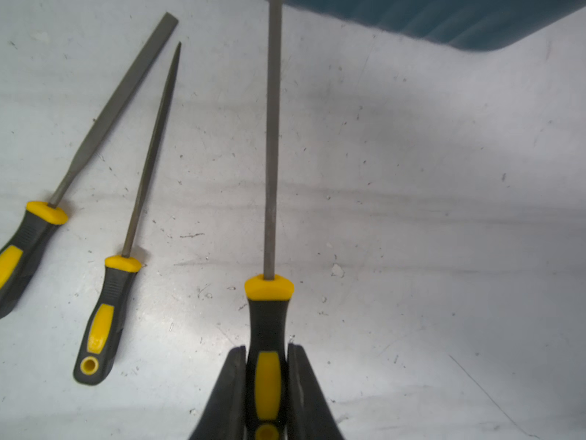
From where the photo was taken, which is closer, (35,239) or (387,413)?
(35,239)

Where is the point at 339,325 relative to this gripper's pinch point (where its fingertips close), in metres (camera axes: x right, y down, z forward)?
(0.037, 0.010, 0.062)

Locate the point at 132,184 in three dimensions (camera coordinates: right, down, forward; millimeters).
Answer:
(-89, -18, 127)

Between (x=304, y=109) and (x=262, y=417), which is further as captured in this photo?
(x=304, y=109)

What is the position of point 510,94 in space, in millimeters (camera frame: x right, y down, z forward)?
(144, -79, 182)

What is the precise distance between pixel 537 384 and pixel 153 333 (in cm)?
26.0

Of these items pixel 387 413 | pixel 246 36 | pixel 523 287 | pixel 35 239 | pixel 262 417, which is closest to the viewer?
pixel 262 417

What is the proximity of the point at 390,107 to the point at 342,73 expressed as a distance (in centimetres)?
3.7

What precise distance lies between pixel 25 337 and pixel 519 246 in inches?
12.08

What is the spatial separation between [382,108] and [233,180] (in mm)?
103

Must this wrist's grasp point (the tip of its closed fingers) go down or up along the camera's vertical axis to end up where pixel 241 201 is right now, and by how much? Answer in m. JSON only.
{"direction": "up", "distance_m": 0.061}

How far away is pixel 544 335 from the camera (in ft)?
0.629

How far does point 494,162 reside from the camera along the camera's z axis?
180 mm

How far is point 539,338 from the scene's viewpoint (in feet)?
0.626

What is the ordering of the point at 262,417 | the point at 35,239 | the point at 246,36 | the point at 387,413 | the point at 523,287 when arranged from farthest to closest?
the point at 523,287 → the point at 387,413 → the point at 246,36 → the point at 35,239 → the point at 262,417

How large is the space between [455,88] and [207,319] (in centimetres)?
20.7

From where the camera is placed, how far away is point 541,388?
0.630ft

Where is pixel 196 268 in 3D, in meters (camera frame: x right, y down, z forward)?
(-0.056, 0.026, 0.136)

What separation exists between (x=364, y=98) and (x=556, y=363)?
0.719 ft

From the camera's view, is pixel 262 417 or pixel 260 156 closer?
pixel 262 417

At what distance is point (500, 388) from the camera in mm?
185

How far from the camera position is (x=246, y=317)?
14.3 cm

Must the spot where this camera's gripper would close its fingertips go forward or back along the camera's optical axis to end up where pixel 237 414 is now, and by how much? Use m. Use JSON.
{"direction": "back", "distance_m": 0.032}

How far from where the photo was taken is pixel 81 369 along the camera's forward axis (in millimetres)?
108

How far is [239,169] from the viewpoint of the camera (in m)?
0.141

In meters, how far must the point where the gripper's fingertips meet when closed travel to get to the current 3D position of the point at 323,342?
0.068

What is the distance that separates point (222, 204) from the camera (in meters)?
0.138
